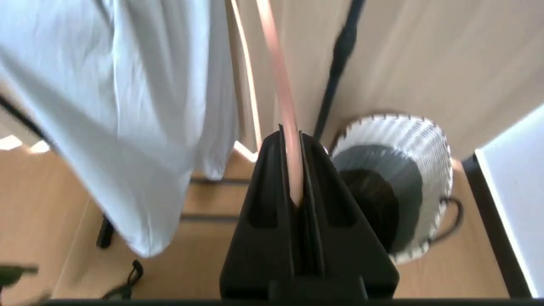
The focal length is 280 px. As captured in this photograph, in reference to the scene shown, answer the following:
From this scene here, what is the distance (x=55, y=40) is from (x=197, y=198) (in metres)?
0.86

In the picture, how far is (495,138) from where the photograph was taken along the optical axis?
104.5cm

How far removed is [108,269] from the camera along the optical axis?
0.99 meters

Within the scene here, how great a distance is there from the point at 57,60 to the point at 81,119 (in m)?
0.09

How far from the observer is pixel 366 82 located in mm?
845

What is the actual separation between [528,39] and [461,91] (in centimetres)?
19.8

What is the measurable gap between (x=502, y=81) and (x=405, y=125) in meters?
0.31

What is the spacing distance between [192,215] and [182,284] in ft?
0.80

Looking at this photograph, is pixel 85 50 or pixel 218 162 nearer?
pixel 85 50

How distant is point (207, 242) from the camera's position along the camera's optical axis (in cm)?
103.1

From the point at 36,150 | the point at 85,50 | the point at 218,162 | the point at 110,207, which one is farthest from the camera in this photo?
the point at 36,150

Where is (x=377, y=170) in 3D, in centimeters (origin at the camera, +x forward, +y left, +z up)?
(102.7, -39.5, -5.8)

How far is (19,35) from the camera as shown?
10.54 inches

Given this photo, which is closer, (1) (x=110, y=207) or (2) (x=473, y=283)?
(1) (x=110, y=207)

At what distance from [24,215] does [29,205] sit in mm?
41

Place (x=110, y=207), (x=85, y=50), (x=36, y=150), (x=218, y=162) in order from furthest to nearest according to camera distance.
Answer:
(x=36, y=150) > (x=218, y=162) > (x=110, y=207) > (x=85, y=50)

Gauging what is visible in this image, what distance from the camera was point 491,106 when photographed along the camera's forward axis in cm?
90.4

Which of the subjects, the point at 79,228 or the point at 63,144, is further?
the point at 79,228

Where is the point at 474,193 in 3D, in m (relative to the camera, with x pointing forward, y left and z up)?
(1.147, -0.850, -0.160)

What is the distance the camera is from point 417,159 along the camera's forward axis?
879 millimetres

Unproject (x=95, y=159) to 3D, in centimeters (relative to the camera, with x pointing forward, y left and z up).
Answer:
(42.1, 27.1, -0.7)

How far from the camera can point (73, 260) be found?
1.00 metres

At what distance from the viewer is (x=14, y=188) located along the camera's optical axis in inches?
43.65
